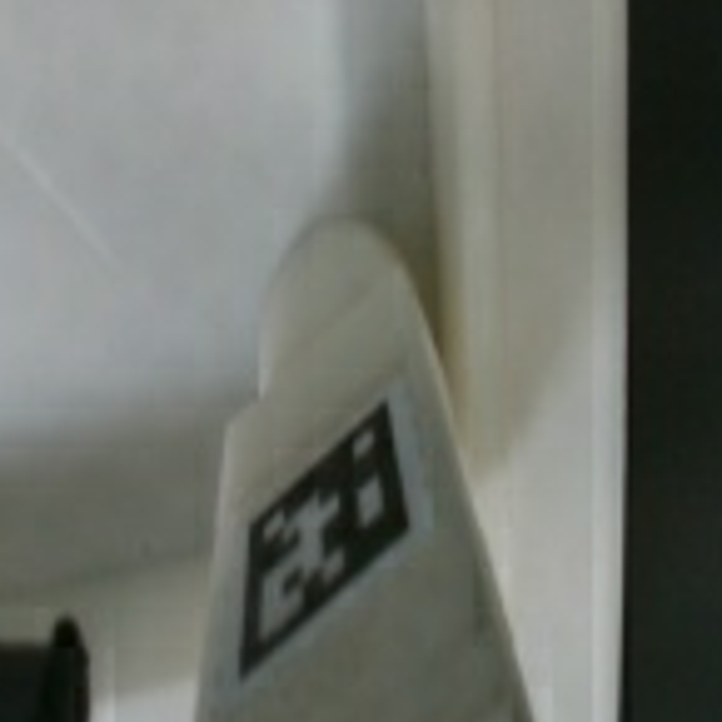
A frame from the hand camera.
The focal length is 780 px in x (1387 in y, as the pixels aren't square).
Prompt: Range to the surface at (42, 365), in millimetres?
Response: 147 mm from the camera.

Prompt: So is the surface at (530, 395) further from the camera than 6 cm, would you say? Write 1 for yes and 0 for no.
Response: 1

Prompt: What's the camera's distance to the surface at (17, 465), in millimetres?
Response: It's 150 mm away.

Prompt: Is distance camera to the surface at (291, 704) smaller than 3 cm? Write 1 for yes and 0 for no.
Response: 0

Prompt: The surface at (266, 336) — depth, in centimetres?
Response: Roughly 14.7 cm from the viewpoint.

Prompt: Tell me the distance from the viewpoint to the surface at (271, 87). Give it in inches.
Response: That's 5.6 in.

